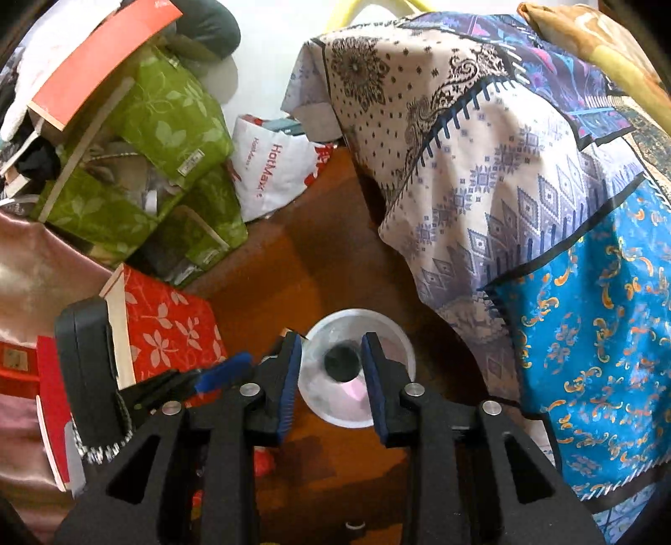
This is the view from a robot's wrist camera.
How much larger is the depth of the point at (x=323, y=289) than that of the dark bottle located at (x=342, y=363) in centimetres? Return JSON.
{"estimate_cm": 14.4}
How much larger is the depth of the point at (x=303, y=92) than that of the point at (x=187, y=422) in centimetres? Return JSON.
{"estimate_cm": 25.3}
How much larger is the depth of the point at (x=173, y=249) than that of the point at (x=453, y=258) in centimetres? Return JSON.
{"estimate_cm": 47.1}
